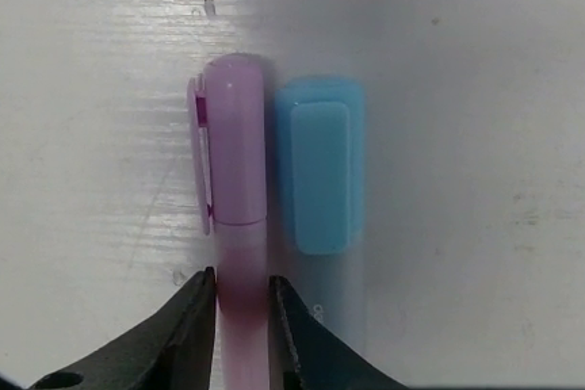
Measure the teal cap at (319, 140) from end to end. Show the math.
Physical size ≈ 4.7 cm
Edges: (319, 77), (319, 255)
Size in the image = 255 - 77 = 178 px
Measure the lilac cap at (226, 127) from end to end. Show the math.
Physical size ≈ 4.3 cm
Edges: (224, 56), (230, 224)
Size in the image = sqrt((230 - 224)^2 + (224 - 56)^2) = 168 px
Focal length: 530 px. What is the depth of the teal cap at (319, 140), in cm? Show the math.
Depth = focal length * physical size / size in the image = 530 * 4.7 / 178 = 14.0 cm
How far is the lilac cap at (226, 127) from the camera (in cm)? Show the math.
Depth = focal length * physical size / size in the image = 530 * 4.3 / 168 = 13.6 cm
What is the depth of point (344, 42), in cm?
13.9
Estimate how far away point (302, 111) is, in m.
0.132
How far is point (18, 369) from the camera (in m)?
0.182
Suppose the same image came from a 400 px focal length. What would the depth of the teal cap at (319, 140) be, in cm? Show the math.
Depth = focal length * physical size / size in the image = 400 * 4.7 / 178 = 10.6 cm
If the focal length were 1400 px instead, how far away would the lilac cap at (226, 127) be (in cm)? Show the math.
Depth = focal length * physical size / size in the image = 1400 * 4.3 / 168 = 35.8 cm
